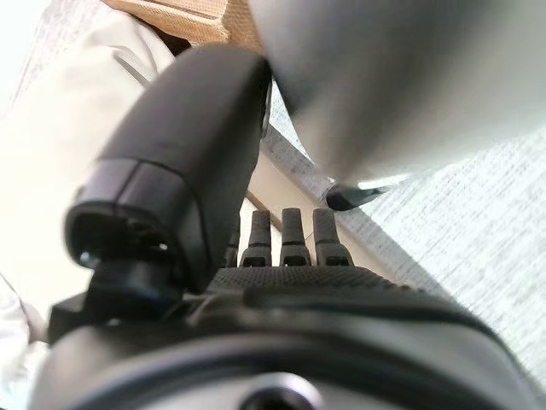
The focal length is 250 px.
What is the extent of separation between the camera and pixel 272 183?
50.8 centimetres

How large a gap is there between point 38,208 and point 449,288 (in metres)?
0.83

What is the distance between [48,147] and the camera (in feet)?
1.33

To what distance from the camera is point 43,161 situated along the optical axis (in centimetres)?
40.4

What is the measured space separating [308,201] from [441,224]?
326mm

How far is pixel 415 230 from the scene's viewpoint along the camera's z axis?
1.986ft

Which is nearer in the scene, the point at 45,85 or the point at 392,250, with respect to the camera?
the point at 45,85

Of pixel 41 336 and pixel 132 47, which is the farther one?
pixel 132 47

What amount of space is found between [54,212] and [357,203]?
61.1 centimetres

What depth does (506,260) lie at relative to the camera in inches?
21.80

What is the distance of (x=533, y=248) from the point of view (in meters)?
0.53

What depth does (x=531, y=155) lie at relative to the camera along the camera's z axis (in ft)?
1.71

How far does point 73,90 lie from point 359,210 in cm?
64.3

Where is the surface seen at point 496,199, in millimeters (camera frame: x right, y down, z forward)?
(519, -8, 546)

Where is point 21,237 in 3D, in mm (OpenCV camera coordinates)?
(-352, 53, 393)

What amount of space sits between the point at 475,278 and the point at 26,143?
919 mm

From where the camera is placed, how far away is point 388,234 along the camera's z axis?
24.69 inches

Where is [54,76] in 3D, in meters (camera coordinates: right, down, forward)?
(-0.338, -0.216, 0.439)

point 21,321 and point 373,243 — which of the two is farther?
point 373,243

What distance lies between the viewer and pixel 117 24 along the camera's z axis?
0.56m

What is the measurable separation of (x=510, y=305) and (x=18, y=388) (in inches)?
37.41
